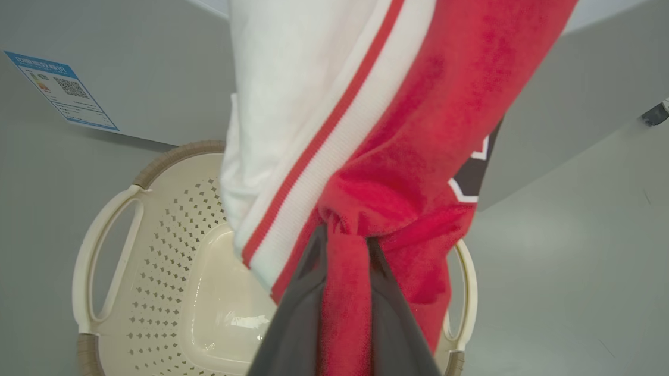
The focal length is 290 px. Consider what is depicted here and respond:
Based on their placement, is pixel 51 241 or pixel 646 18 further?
pixel 51 241

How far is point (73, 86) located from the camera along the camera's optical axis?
324 mm

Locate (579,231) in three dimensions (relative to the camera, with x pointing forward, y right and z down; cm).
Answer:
(47.7, 43.6, 7.7)

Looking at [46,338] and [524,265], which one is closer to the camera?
[46,338]

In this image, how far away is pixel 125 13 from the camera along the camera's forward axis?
237 mm

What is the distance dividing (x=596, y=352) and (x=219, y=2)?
620 mm

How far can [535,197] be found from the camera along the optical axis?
1.624ft

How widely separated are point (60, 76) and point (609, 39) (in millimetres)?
501

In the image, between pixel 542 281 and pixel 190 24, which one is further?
pixel 542 281

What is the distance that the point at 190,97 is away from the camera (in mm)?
315

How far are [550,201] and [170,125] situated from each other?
613 millimetres

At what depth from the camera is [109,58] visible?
0.282m

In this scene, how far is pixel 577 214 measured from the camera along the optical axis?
1.625 feet

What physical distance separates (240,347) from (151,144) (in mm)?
289

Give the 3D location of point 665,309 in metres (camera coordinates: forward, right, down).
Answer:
(0.431, 0.576, 0.209)

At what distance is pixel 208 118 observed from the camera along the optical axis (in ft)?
1.121

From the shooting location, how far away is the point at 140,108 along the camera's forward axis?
0.342 m
